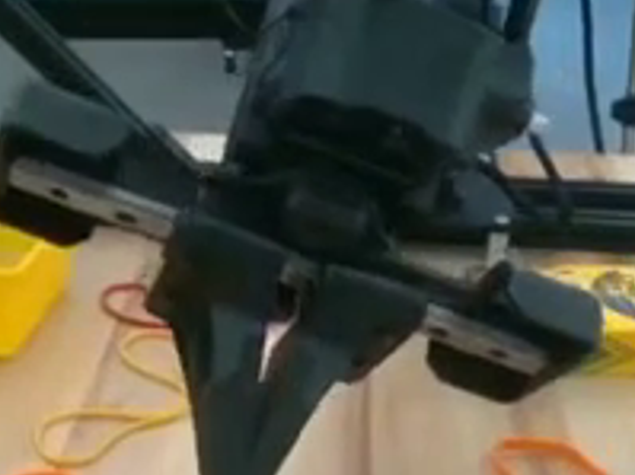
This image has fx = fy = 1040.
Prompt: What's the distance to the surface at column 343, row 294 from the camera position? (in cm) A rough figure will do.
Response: 29 cm

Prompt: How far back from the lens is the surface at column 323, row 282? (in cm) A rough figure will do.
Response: 29 cm

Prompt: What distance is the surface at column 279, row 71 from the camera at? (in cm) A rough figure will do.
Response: 29 cm

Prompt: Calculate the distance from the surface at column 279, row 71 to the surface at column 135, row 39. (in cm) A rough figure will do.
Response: 83 cm

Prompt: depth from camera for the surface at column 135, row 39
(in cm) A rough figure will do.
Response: 108 cm

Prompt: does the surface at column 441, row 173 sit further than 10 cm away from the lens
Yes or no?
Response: yes

